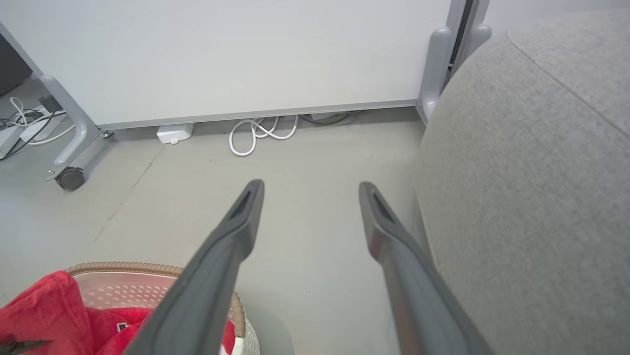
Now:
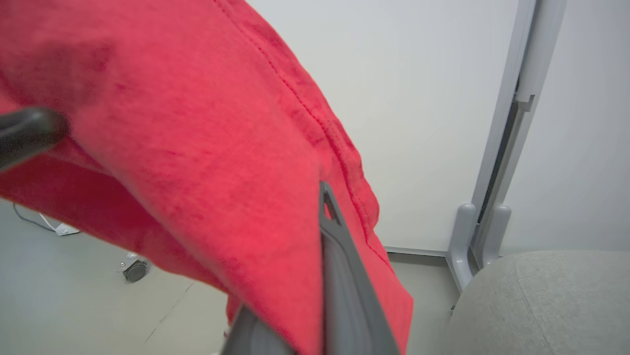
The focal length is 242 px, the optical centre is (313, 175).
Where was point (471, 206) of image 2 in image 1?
[446, 30]
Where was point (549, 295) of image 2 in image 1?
[557, 39]
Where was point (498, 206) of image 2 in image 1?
[477, 27]
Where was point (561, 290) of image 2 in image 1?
[573, 31]
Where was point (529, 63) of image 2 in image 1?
out of view
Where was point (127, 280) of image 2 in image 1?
[64, 189]
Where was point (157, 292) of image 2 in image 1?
[100, 194]
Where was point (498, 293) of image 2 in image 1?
[484, 67]
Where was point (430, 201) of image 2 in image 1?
[398, 29]
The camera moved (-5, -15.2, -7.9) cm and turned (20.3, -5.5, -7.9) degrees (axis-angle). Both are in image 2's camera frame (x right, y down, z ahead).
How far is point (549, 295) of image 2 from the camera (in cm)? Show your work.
Same point in image 1: (557, 39)
Lens distortion: too large to triangulate
Depth ≈ 26.0 cm
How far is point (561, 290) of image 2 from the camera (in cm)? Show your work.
Same point in image 1: (573, 31)
Lens distortion: too large to triangulate
Depth ≈ 25.8 cm
